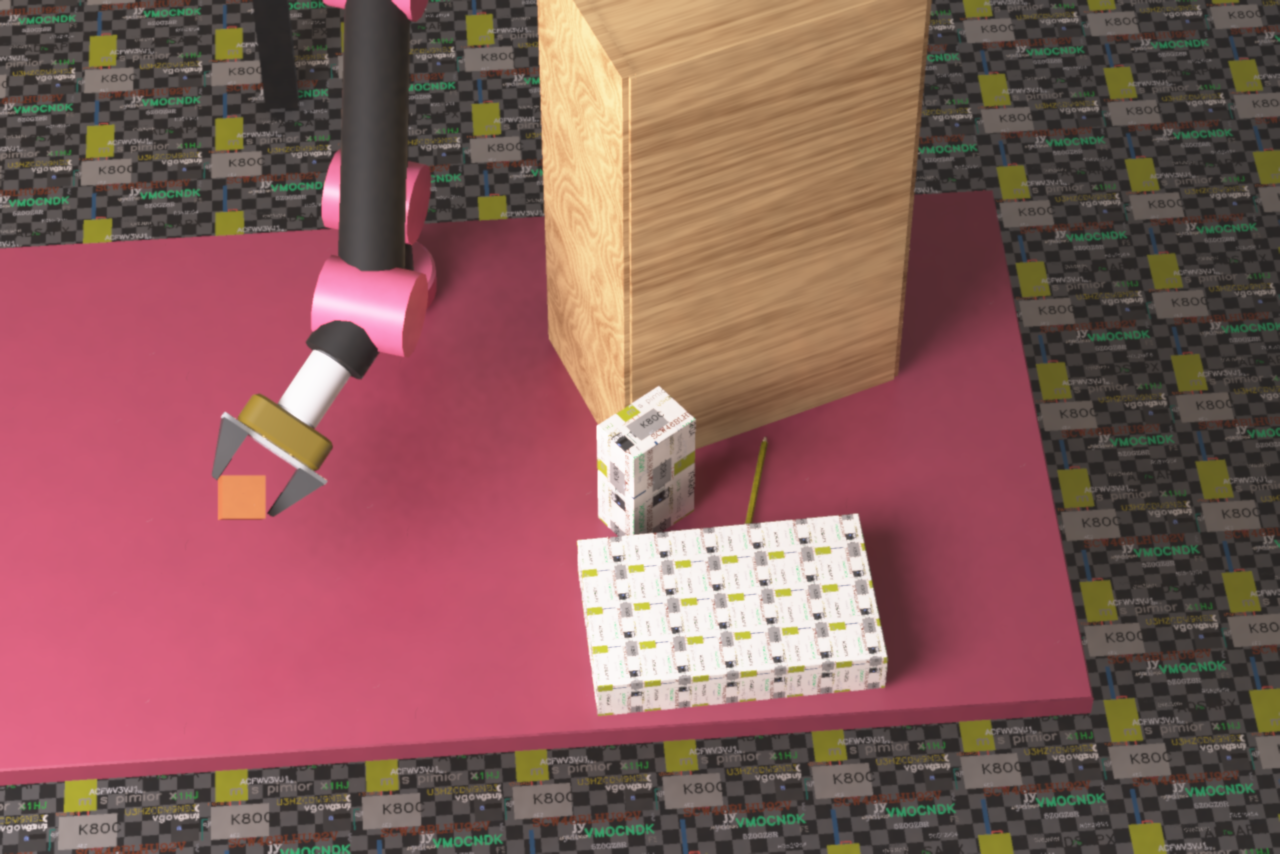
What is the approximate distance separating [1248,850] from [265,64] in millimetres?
1942

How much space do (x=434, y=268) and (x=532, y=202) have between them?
1293mm

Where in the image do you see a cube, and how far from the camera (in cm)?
[241, 497], 351.2 cm

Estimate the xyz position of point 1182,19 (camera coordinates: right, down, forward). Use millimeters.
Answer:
(873, -656, 5457)

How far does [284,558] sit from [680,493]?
0.437 m

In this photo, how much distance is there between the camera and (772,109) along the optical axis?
342.4 cm

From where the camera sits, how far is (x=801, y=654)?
11.642 feet

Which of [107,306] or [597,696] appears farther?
[107,306]

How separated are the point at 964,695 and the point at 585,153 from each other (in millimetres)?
697

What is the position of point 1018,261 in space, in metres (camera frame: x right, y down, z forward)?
(0.572, -0.250, 5.126)

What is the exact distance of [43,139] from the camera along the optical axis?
5290 millimetres

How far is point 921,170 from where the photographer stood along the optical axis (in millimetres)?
5246

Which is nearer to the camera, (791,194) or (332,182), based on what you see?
(791,194)

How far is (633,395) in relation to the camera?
12.052 ft

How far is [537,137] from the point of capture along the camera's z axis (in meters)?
5.292

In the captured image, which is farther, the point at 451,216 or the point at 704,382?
the point at 451,216

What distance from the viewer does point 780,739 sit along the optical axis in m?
4.577

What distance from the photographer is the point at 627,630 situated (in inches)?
140.48
